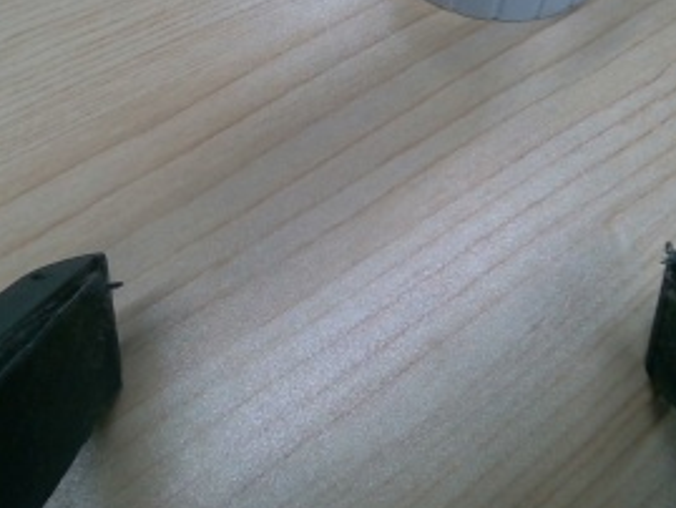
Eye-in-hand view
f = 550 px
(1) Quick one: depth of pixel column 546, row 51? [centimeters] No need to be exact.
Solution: It's 13 centimeters away.
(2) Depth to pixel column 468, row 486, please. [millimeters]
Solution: I'd estimate 89 millimeters.
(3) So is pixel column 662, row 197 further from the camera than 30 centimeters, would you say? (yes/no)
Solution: No.
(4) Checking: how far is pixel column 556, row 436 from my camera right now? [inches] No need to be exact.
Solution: It's about 4 inches away.
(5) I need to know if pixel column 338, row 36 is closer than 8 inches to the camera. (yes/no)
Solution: Yes.
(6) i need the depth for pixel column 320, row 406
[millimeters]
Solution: 94 millimeters.
